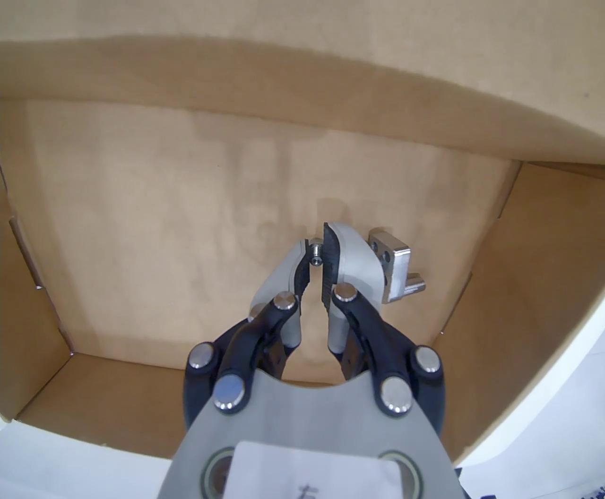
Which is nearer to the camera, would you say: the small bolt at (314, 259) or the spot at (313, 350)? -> The small bolt at (314, 259) sits closer.
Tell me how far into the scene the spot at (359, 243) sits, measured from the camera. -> I'd estimate 10.9 centimeters.
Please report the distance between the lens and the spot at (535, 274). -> Looks like 11.7 centimeters.
